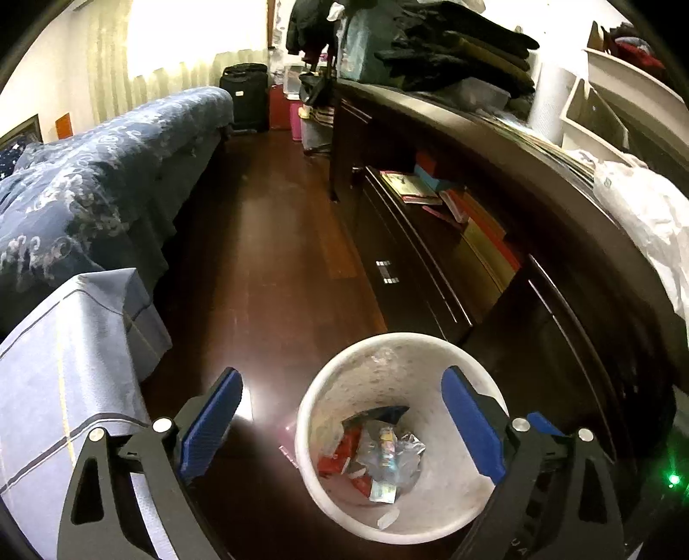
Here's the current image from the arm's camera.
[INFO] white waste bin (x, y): (345, 366)
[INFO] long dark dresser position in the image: (495, 241)
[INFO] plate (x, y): Not in frame.
